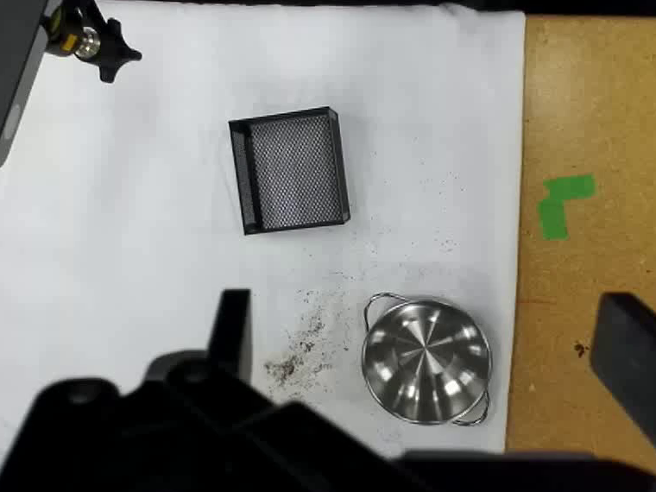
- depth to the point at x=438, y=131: 62.8 centimeters
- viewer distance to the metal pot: 63.0 centimeters
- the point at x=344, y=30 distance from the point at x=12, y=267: 44.8 centimeters
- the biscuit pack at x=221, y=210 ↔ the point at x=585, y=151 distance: No biscuit pack in this image
